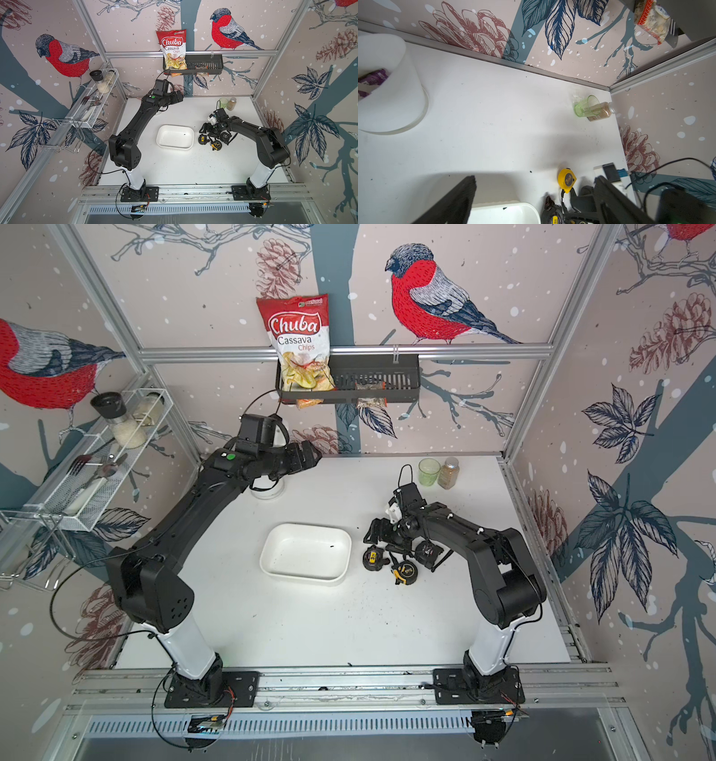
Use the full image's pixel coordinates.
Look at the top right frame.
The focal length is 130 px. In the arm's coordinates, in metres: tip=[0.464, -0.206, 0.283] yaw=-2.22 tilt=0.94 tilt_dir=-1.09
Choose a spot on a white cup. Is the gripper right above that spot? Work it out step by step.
White cup: at (396, 93)
Spot straight below the gripper: (481, 165)
Offset right in the image ~ -0.137 m
Offset up in the image ~ 0.092 m
Image right, in the arm's axes = (cos(yaw), sin(yaw)) = (cos(-2.22), sin(-2.22)) = (-0.605, -0.797)
Image up, in the arm's axes = (-sin(yaw), cos(yaw)) = (0.797, -0.605)
Move = offset right * image right + offset up * image up = -0.137 * (-0.605, -0.797) + 0.092 * (0.797, -0.605) = (0.156, 0.054) m
Goal = tip + move = (0.464, -0.206) + (0.156, 0.054) = (0.620, -0.152) m
Distance to move = sqrt(0.156**2 + 0.054**2) = 0.165 m
Lined up (within 0.02 m)? 0.165 >= 0.02, so no
